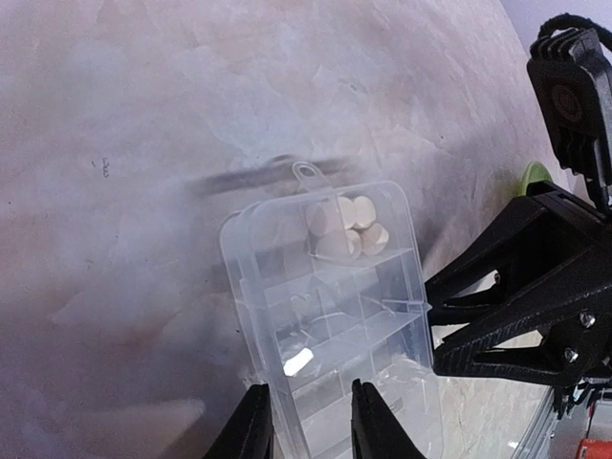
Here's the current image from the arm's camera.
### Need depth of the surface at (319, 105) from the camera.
5.1 inches

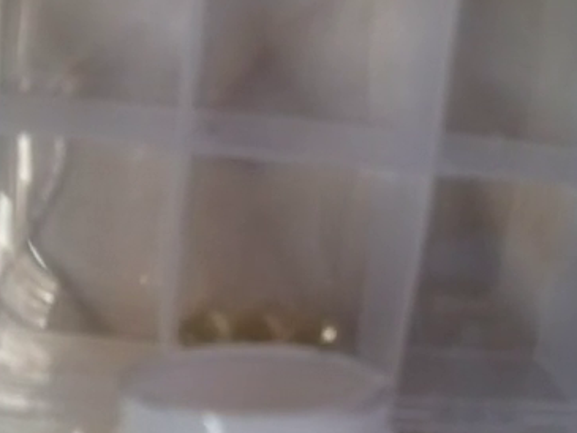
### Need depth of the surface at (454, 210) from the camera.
4.1 inches

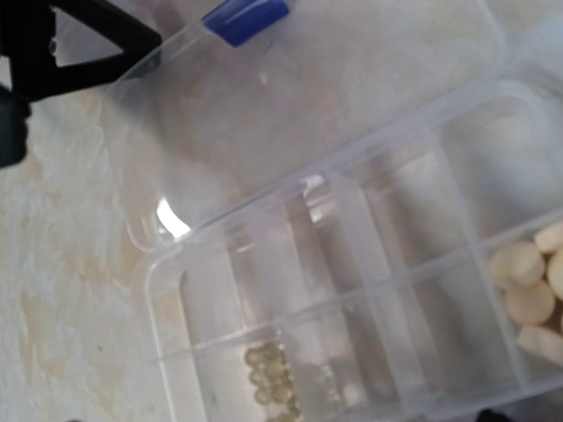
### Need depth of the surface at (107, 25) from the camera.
6.5 inches

